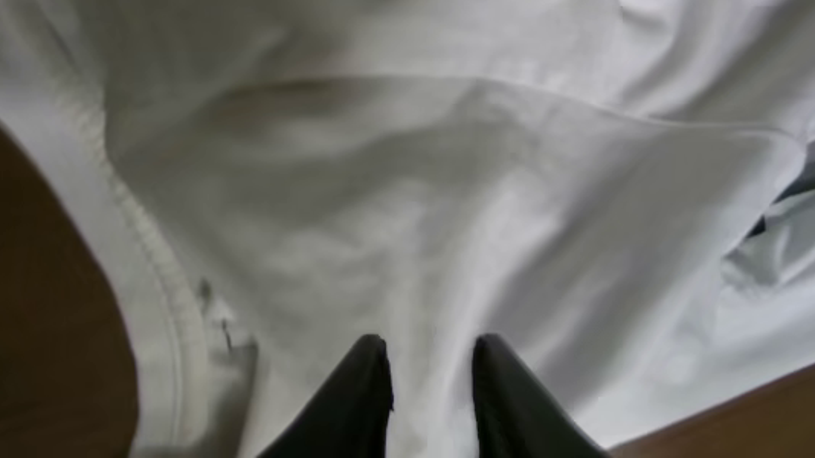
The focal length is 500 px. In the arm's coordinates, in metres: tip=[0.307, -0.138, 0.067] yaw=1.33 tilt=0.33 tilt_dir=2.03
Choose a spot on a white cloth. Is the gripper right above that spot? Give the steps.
White cloth: pixel (466, 122)
Spot straight below the gripper: (373, 236)
Offset right in the picture ~ 0.031 m
Offset up in the picture ~ 0.036 m
Picture right, in the arm's axes = (cos(yaw), sin(yaw)) = (cos(1.33), sin(1.33)) = (0.238, 0.971)
Picture up, in the arm's axes = (-sin(yaw), cos(yaw)) = (-0.971, 0.238)
Move = offset right * picture right + offset up * picture up = 0.031 * (0.238, 0.971) + 0.036 * (-0.971, 0.238) = (-0.028, 0.039) m
Goal = tip + move = (0.307, -0.138) + (-0.028, 0.039) = (0.279, -0.099) m
Length of the move = sqrt((-0.028)**2 + 0.039**2) = 0.048 m
Lined up (within 0.02 m)? 0.048 >= 0.02, so no
